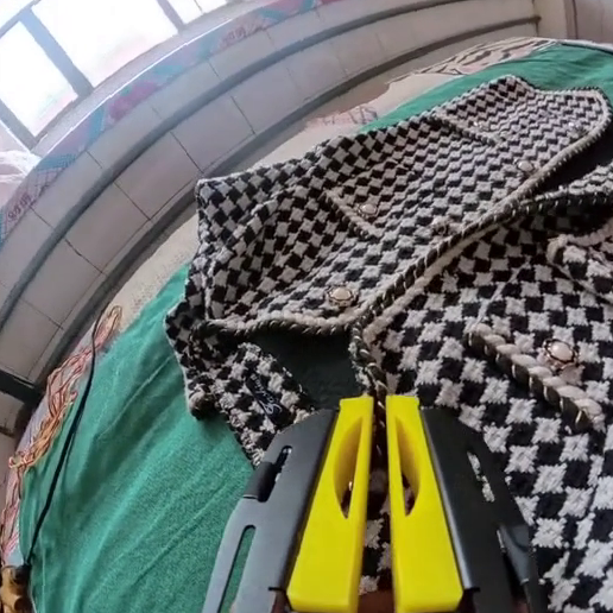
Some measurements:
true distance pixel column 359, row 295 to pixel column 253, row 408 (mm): 127
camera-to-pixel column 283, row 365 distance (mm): 273
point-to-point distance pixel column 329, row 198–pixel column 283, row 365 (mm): 206
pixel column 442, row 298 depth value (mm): 242
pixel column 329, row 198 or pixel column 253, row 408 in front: pixel column 253, row 408
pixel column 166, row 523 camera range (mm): 258
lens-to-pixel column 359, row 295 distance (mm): 281
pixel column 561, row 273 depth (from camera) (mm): 212
